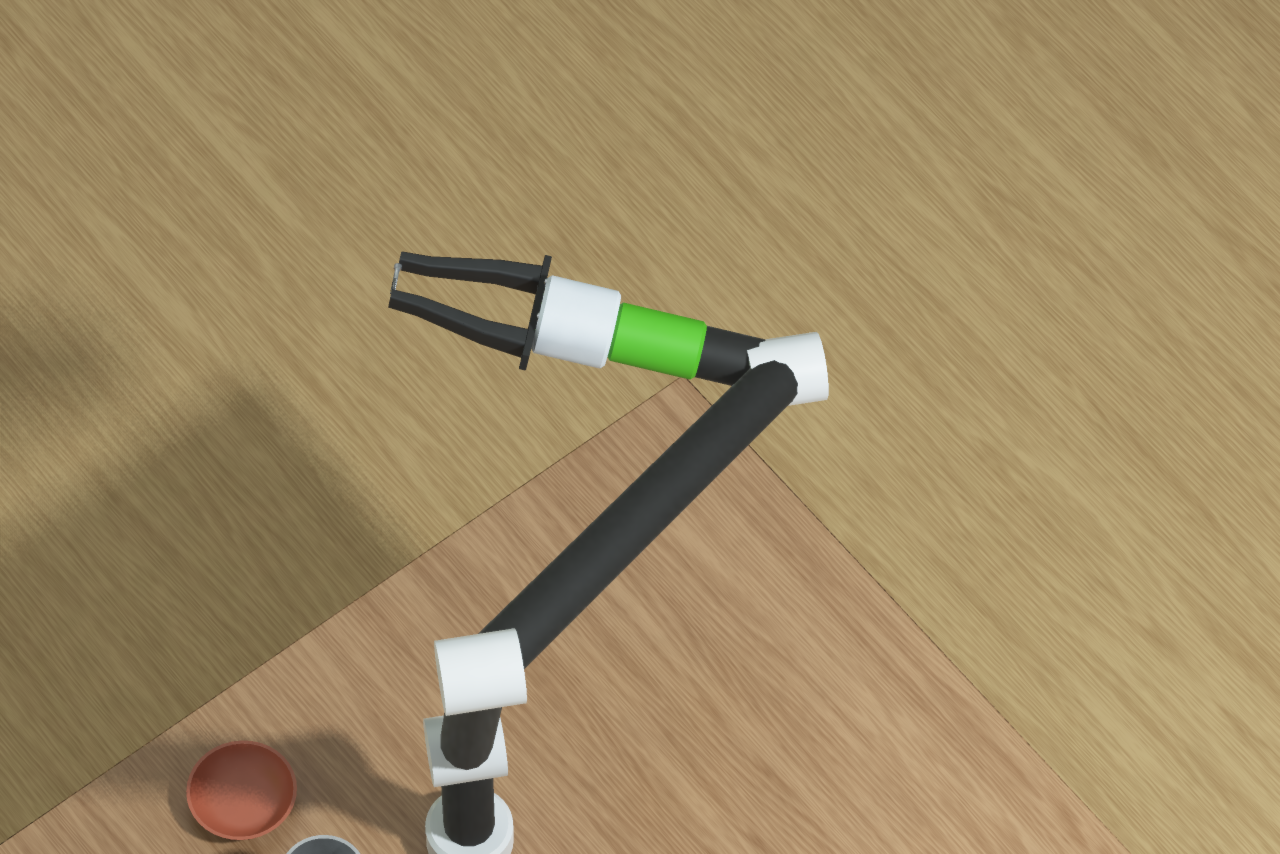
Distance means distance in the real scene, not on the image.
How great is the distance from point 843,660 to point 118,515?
45.83 inches

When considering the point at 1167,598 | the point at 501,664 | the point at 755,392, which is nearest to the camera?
the point at 501,664

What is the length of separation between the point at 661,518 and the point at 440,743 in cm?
29.7

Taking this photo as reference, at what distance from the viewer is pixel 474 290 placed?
5398 millimetres

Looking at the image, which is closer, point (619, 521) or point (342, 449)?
point (619, 521)

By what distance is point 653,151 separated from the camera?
548.8 cm

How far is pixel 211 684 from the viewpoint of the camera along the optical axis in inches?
203.11

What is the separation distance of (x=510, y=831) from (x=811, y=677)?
0.302 m

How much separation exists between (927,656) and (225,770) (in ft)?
1.981

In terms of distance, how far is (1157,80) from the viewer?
5540 mm

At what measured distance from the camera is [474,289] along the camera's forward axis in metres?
5.398

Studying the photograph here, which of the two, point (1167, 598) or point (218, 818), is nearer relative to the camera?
point (218, 818)

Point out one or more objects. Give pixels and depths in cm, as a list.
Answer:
- bowl (241, 790): 427.0 cm

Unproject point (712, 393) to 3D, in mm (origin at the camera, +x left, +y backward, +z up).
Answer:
(-76, -5336, 35)

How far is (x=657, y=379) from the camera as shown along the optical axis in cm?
534.4

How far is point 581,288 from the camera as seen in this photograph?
408.4 centimetres

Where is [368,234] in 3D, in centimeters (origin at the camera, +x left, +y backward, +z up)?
(28.9, -543.2, 20.5)

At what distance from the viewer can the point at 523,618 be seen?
12.379 feet
